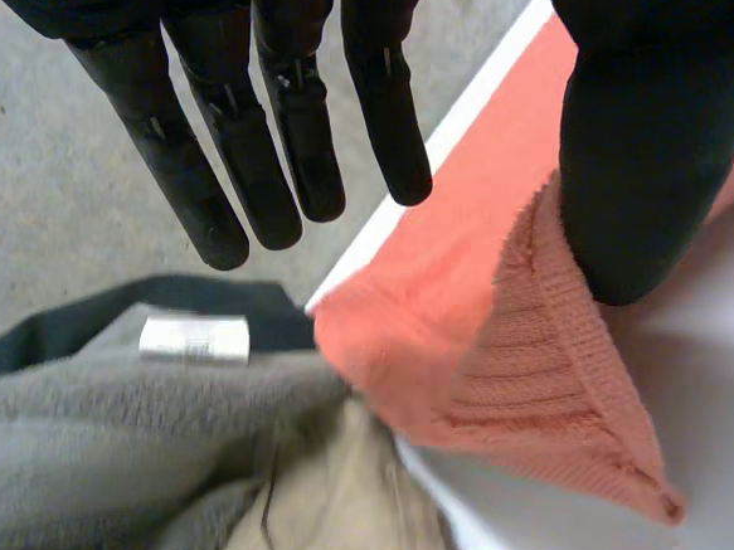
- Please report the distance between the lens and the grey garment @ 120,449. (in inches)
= 7.0
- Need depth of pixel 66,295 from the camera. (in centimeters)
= 53.4
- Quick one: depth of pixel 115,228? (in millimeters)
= 543
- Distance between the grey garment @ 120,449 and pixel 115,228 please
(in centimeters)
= 42.7
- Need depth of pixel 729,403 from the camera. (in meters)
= 0.124
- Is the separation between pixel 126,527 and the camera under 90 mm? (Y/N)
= N
